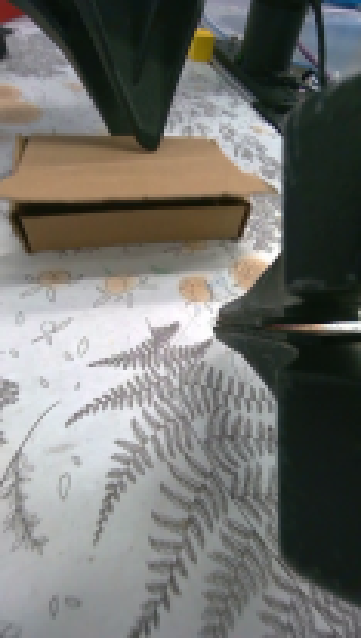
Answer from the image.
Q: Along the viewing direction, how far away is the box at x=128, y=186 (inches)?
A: 6.6
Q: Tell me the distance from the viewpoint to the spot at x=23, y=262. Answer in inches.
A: 7.1
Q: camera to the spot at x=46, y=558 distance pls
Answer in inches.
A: 4.2
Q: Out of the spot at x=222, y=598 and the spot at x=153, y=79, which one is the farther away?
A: spot at x=153, y=79
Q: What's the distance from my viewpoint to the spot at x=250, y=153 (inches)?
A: 11.3
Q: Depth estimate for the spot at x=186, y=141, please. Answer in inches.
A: 8.6
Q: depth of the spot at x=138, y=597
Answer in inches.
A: 4.1
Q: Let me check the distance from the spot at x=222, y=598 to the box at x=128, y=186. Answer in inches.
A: 7.0
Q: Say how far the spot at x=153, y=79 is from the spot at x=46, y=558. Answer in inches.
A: 9.2
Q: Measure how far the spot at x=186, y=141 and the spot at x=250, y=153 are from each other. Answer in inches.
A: 3.6
